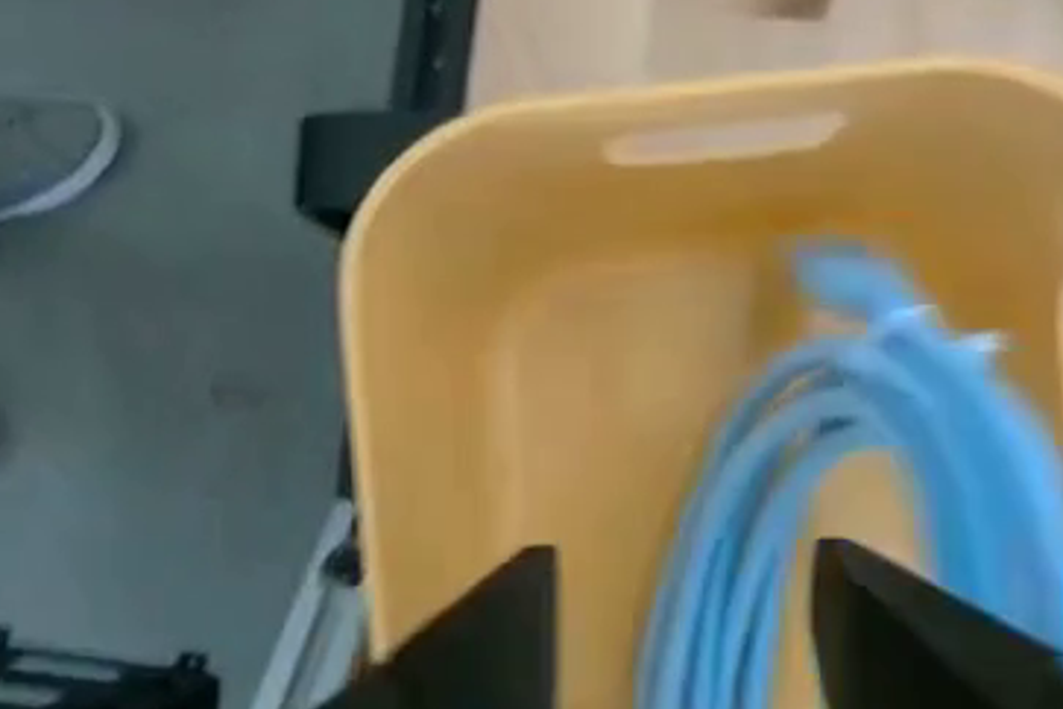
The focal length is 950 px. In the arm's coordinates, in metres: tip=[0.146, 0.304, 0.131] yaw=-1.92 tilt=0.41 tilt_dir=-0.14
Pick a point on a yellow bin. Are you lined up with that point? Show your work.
Yellow bin: pixel (502, 323)
Where the gripper would land: (679, 515)
Offset right in the picture ≈ -0.042 m
Offset up in the picture ≈ 0.045 m
Picture right, in the arm's axes = (cos(yaw), sin(yaw)) = (cos(-1.92), sin(-1.92)) = (-0.342, -0.940)
Picture up, in the arm's axes = (-sin(yaw), cos(yaw)) = (0.940, -0.342)
Move = offset right × picture right + offset up × picture up = -0.042 × (-0.342, -0.940) + 0.045 × (0.940, -0.342) = (0.057, 0.024) m
Target = tip + move = (0.146, 0.304) + (0.057, 0.024) = (0.203, 0.328) m
Distance to move = √(0.057² + 0.024²) = 0.062 m
Lined up (within 0.02 m)? 0.062 ≥ 0.02, so no
